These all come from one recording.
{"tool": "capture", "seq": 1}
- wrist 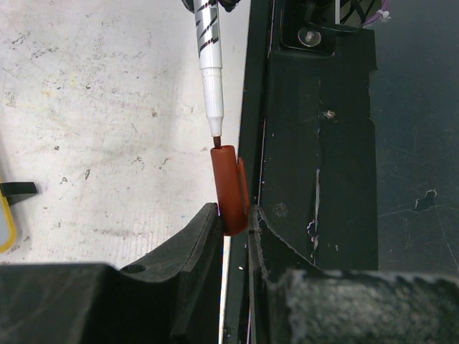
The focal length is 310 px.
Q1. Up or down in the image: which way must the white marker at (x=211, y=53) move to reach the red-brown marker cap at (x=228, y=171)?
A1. Down

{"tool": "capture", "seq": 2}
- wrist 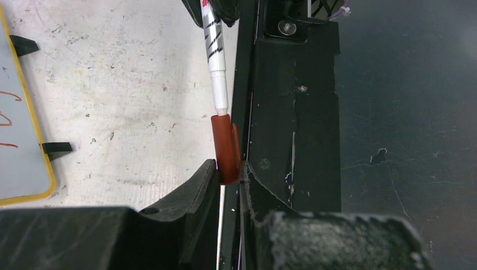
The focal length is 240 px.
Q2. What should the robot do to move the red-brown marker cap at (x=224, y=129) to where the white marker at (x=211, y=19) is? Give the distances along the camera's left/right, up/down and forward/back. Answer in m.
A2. 0.006 meters left, then 0.058 meters up, then 0.009 meters back

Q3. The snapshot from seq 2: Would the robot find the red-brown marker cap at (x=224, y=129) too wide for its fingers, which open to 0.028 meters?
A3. No

